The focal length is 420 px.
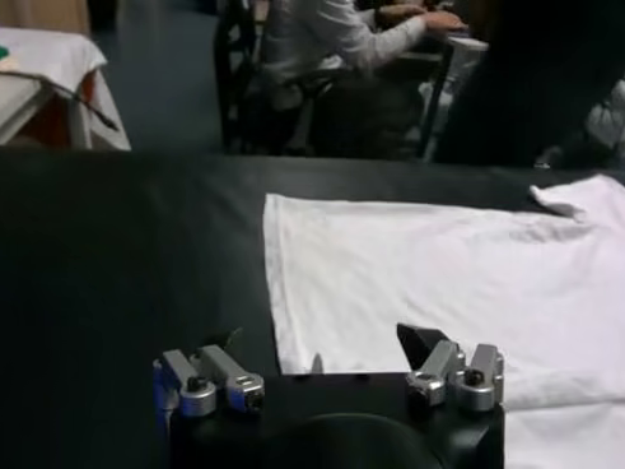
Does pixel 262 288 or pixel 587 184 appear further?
pixel 587 184

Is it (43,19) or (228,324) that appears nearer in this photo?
(228,324)

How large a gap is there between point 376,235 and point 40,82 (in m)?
0.677

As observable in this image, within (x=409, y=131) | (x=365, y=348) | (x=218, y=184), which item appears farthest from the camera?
(x=409, y=131)

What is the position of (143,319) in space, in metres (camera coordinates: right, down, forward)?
(-0.135, 0.068, 0.331)

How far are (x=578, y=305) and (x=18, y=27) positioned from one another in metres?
2.094

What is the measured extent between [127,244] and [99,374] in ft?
0.467

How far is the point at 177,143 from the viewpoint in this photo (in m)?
2.302

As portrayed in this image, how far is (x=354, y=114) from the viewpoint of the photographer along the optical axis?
1.581 m

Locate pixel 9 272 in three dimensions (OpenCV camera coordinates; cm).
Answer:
(-26.6, 3.3, 35.9)

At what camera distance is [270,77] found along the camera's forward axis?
1.530 meters

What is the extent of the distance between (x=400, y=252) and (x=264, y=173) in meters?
0.200

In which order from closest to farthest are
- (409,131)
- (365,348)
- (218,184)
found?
(365,348) < (218,184) < (409,131)

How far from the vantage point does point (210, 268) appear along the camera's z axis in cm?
38.2

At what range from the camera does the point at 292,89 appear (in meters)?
1.510

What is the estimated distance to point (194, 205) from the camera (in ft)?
1.489

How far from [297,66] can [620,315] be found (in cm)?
133.4

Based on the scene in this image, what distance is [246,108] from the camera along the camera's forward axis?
163.9 centimetres

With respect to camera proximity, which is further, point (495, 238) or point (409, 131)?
point (409, 131)

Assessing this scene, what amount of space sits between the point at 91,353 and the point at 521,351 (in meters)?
0.329

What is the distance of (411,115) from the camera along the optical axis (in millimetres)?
1606

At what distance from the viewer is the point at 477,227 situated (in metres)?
0.456

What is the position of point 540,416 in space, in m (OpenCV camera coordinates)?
(0.156, 0.124, 0.287)
